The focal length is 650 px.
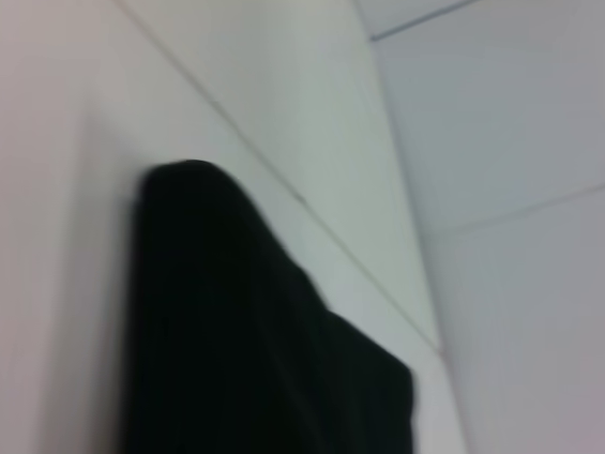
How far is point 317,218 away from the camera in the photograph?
501 millimetres

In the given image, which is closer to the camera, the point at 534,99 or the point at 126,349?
the point at 126,349

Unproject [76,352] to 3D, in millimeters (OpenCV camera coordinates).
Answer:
(-72, 40, 209)

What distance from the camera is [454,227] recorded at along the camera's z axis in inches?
34.67

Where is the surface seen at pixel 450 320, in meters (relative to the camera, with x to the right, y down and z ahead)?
(0.190, 0.121, 0.842)

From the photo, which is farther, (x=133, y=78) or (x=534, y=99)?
(x=534, y=99)

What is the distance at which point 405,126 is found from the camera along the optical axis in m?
0.959

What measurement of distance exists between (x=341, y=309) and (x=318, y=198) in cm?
9.1

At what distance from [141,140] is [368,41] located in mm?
780

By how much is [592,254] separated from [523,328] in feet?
0.401

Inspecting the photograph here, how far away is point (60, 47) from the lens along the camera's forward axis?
25.4 cm

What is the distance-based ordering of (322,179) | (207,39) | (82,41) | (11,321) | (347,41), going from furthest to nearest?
(347,41), (322,179), (207,39), (82,41), (11,321)

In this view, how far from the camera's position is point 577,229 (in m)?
0.815

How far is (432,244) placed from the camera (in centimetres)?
88.5

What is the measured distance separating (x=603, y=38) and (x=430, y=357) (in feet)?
1.617

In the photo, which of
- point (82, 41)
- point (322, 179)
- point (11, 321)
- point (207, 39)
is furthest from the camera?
point (322, 179)

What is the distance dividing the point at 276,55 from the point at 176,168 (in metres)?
0.269

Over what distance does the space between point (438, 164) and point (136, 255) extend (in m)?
0.717

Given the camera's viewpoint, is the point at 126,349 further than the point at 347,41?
No

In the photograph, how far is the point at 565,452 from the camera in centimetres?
74.0

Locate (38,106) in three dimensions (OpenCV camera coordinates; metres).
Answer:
(-0.092, -0.042, 0.230)

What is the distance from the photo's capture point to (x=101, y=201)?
247 millimetres

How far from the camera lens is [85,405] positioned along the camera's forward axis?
20.6 cm
